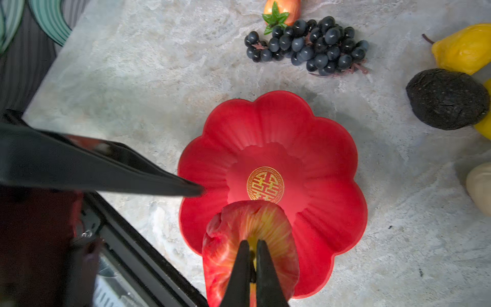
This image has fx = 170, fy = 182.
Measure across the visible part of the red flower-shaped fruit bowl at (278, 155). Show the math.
True span ≈ 24.1 cm
Opposite edges: (195, 138), (352, 247)
Span in the image = sqrt((352 - 195)^2 + (247 - 138)^2) = 191 px
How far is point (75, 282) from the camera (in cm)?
10.7
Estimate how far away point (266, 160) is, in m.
0.281
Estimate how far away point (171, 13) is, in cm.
36.2
